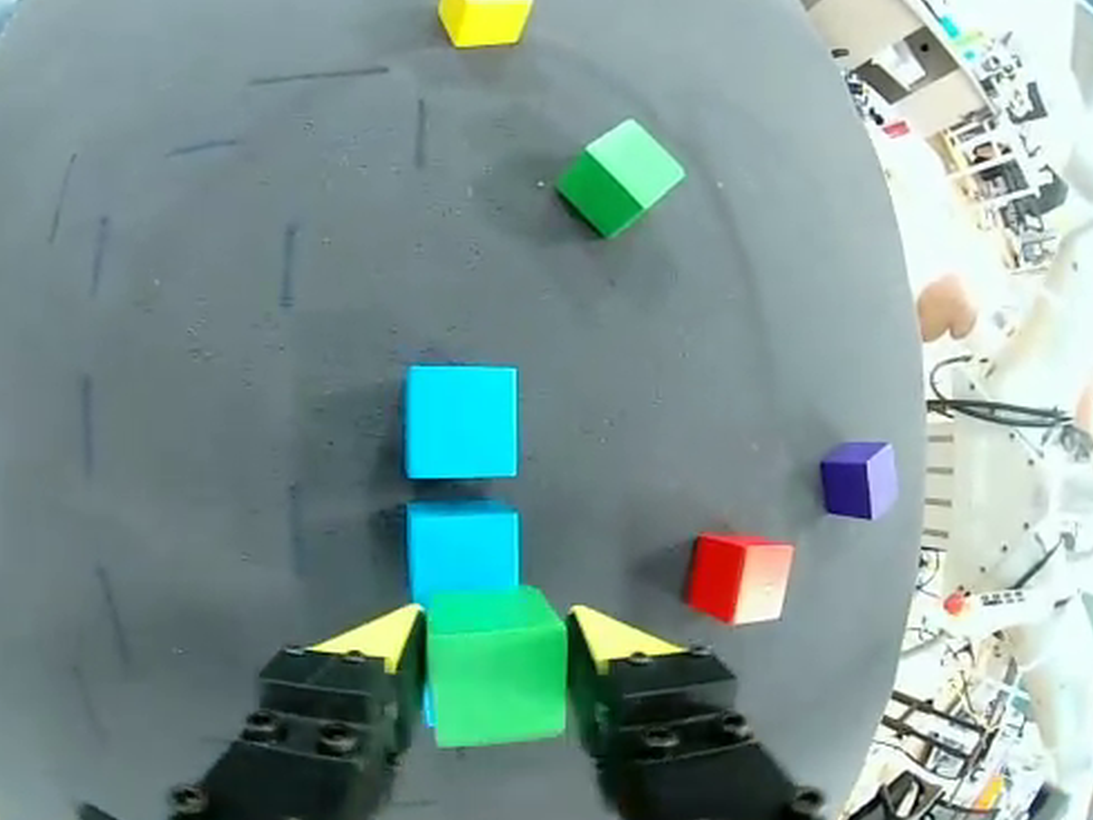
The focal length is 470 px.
In image pixel coordinates, with x growing rightward, does the purple cube located at <859, 470> have a larger x value than the green cube located at <620, 177>?
=> yes
Would a person facing the camera see the purple cube located at <859, 470> to the left of the blue cube located at <461, 407>?
=> yes
If this picture were rotated 90 degrees counterclockwise, which of the purple cube located at <859, 470> or the green cube located at <620, 177> would be further left?
=> the green cube
With scissors working up from the picture's bottom, which of the green cube located at <620, 177> or the purple cube located at <859, 470> do they reach first?
=> the purple cube
